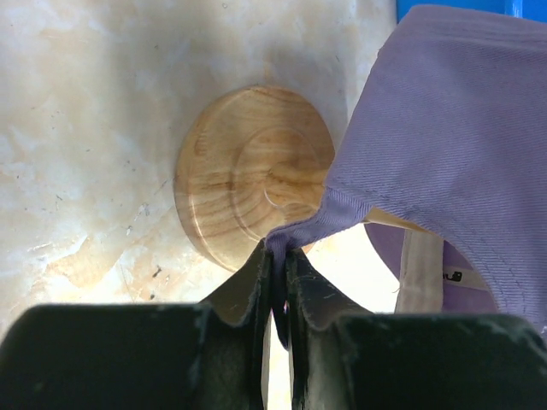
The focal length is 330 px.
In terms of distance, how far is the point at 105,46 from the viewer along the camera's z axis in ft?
0.639

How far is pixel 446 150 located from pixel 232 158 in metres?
0.156

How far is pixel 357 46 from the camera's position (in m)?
0.341

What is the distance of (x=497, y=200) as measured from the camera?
4.03 inches

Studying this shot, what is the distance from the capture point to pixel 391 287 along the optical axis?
46.1 centimetres

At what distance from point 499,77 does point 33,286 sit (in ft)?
0.815

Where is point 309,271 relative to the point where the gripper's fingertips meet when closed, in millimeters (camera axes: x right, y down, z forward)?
(9, 1, -44)

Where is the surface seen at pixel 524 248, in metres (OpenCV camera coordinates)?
(0.074, 0.013, 0.099)

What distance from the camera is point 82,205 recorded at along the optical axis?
20.0cm

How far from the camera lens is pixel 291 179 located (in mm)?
243

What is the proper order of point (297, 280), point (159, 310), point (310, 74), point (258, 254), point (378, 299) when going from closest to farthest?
point (159, 310) < point (297, 280) < point (258, 254) < point (310, 74) < point (378, 299)

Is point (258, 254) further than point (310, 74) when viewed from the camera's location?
No

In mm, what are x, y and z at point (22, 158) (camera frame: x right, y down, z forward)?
(-137, -25, 177)

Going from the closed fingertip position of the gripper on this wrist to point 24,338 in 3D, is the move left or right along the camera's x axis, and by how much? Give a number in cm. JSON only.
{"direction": "left", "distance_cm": 2.6}

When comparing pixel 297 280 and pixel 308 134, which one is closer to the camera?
pixel 297 280

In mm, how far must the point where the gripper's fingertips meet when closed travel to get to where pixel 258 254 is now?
28

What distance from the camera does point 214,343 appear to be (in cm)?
4.3

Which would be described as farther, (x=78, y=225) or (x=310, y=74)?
(x=310, y=74)

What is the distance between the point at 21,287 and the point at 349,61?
0.326m

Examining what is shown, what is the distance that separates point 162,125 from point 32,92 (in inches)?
2.84

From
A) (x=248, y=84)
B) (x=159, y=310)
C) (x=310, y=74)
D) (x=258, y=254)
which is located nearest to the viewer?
(x=159, y=310)

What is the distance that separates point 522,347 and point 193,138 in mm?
219

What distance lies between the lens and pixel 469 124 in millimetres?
111

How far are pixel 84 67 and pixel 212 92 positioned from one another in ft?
0.274

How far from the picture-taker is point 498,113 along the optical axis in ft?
0.368

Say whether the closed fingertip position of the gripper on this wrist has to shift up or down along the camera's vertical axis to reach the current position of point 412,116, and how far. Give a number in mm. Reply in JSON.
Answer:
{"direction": "up", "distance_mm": 50}

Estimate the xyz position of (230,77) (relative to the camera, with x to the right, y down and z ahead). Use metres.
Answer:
(-0.036, -0.097, 0.251)
